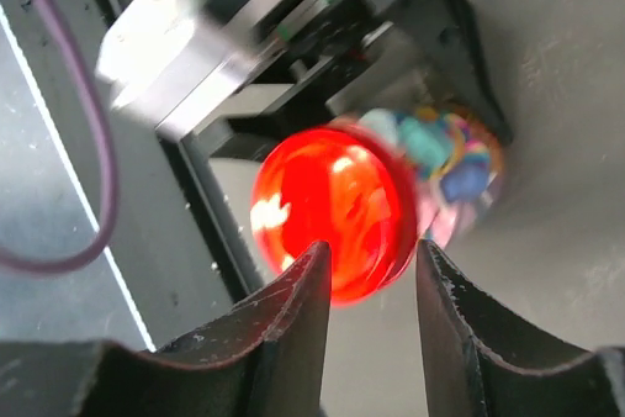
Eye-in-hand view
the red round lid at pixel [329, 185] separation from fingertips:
30 millimeters
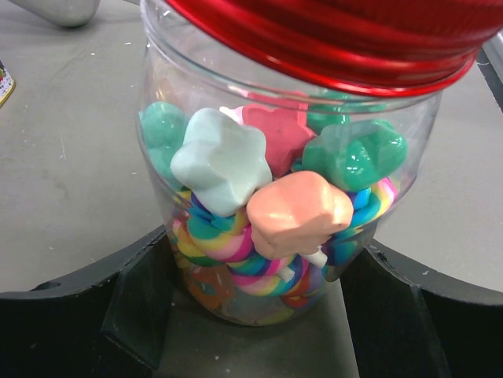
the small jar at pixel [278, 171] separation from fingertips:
86 millimeters
